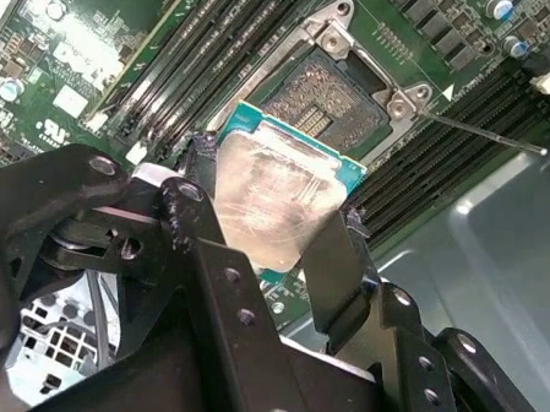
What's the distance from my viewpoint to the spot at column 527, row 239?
around 23.0 centimetres

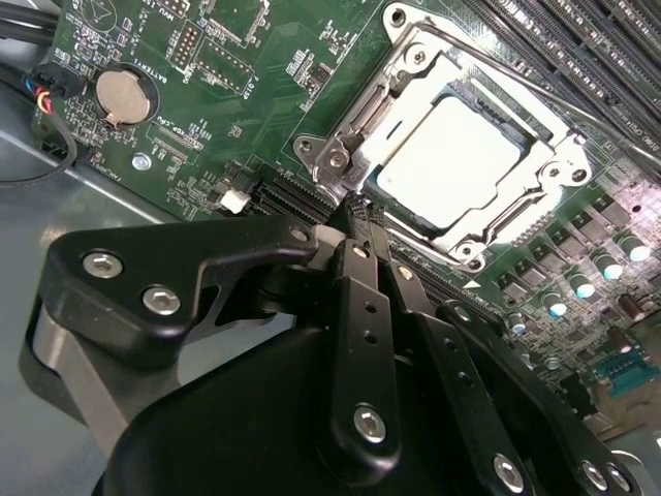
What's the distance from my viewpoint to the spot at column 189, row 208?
around 18.2 centimetres

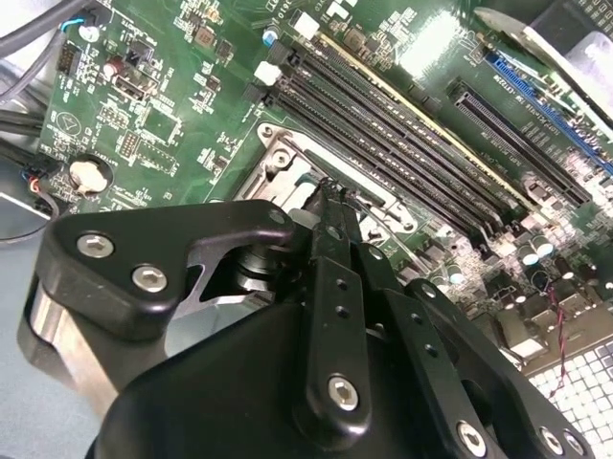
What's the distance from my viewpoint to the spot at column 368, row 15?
around 15.3 centimetres

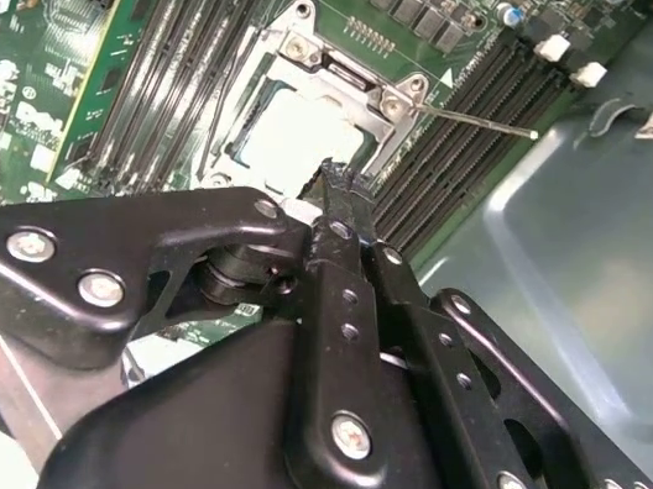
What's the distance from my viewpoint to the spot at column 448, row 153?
around 22.1 centimetres

